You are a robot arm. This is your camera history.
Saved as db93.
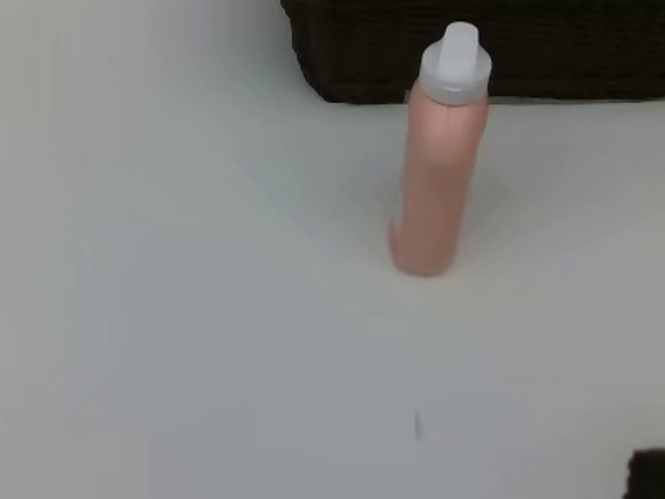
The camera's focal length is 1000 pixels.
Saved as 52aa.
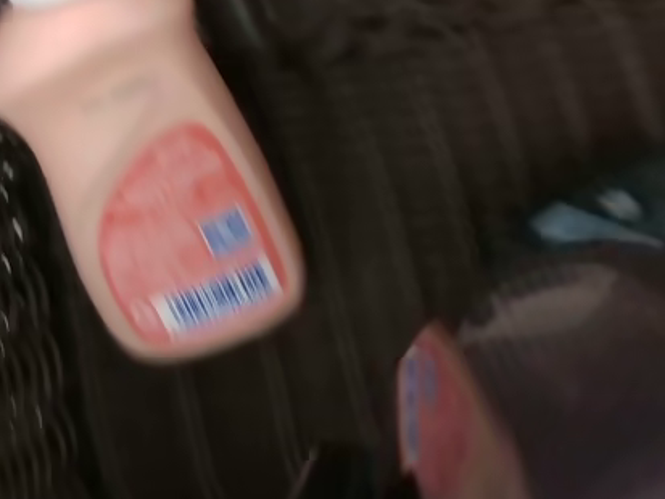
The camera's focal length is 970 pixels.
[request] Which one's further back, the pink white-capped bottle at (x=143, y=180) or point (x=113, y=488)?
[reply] point (x=113, y=488)
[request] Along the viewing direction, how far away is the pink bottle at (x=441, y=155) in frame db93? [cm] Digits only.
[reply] 41.1
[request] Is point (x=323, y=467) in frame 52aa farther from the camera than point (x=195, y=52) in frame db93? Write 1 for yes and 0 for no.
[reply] 0
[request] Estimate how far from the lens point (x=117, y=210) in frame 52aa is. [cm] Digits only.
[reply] 22.5
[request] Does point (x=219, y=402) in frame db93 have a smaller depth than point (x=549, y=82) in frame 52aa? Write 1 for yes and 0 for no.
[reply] 0
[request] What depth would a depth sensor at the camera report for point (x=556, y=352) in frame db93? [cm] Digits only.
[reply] 44.7
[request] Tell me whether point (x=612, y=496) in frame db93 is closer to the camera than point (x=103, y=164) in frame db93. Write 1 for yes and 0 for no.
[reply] 1
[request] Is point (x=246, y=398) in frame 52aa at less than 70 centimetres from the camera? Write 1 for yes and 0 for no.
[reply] 1
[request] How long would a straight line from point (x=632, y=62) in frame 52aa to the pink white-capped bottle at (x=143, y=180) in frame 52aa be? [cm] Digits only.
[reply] 14.4
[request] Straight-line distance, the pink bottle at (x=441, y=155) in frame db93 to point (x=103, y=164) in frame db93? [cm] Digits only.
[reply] 18.7
